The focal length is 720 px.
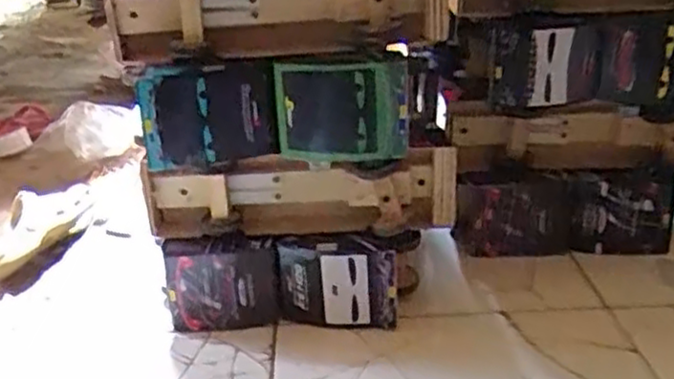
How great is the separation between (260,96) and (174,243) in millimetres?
203

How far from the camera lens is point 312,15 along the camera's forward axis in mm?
766

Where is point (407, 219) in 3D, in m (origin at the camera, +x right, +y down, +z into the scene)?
(0.082, 0.035, 0.852)

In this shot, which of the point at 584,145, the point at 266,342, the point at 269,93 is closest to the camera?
the point at 269,93

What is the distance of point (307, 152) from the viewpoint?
786 mm

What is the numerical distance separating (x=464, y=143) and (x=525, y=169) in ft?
0.297

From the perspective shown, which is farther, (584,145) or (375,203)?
(584,145)

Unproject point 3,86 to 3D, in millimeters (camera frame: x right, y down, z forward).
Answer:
(-1016, -313, 2168)

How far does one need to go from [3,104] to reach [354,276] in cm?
132.5

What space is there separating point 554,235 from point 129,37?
0.606m

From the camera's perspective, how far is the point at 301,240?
0.841 meters

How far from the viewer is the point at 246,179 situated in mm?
832

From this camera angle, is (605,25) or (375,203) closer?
(375,203)

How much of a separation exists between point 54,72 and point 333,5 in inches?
68.86

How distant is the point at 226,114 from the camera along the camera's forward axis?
2.560 feet

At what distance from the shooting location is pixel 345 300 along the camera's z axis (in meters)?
0.841

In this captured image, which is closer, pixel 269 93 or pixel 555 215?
pixel 269 93

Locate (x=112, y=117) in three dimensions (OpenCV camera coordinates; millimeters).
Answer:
(-489, -157, 1559)

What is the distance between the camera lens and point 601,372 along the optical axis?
0.802m

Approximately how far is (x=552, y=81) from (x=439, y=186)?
205 millimetres

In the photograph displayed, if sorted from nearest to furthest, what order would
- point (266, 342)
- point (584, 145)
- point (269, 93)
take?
point (269, 93) → point (266, 342) → point (584, 145)

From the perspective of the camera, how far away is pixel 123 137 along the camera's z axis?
1.505m

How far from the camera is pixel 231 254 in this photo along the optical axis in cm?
81.6
